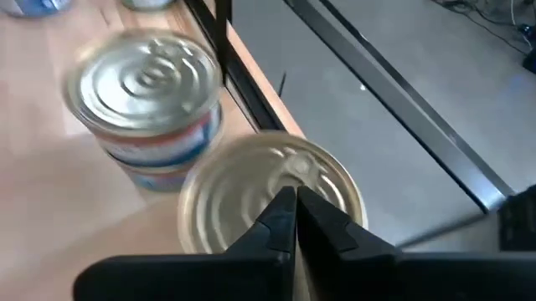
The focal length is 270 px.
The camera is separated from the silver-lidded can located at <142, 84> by 16.0 centimeters.
